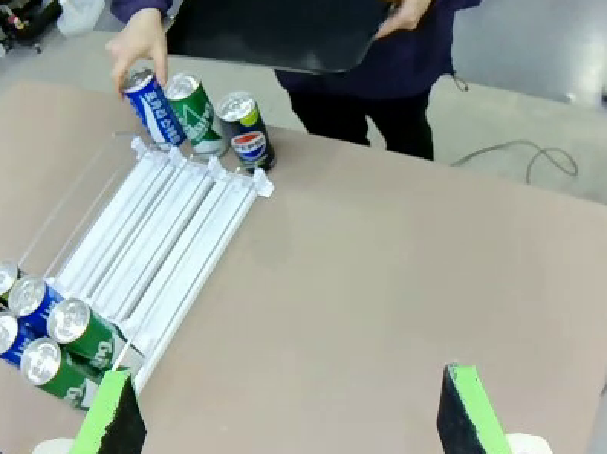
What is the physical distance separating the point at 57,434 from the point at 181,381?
186 mm

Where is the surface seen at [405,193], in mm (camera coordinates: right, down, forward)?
(130, -42, 700)

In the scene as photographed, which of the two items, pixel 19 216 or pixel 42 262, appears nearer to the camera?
pixel 42 262

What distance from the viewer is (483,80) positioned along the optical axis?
6.464ft

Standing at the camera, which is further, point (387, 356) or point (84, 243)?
point (84, 243)

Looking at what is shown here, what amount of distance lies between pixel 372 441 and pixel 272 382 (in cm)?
12.9

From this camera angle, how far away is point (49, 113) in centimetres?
97.1

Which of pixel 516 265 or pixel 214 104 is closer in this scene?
pixel 516 265

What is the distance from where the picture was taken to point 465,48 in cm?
208.8

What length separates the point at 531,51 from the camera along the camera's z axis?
6.573 feet

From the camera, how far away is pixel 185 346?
25.64 inches

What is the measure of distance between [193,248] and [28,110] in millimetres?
553

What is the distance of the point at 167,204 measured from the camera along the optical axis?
772mm

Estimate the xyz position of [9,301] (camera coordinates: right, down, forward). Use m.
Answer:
(-0.329, 0.086, 0.561)

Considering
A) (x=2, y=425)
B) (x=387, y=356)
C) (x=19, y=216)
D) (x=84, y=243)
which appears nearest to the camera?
(x=387, y=356)

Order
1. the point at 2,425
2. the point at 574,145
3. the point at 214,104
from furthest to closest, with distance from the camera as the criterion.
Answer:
the point at 214,104, the point at 574,145, the point at 2,425

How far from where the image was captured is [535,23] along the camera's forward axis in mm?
2087

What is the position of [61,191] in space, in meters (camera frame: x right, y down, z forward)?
(-0.393, -0.055, 0.848)

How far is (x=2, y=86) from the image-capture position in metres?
2.605

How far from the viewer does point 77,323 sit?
0.531 m

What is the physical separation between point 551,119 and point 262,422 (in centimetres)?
163.8

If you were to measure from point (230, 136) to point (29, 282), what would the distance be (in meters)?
0.311

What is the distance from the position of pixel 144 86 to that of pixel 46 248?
0.290m
